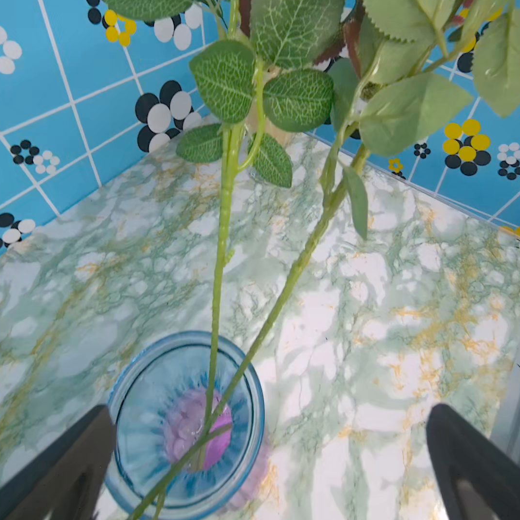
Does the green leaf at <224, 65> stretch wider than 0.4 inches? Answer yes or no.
Yes.
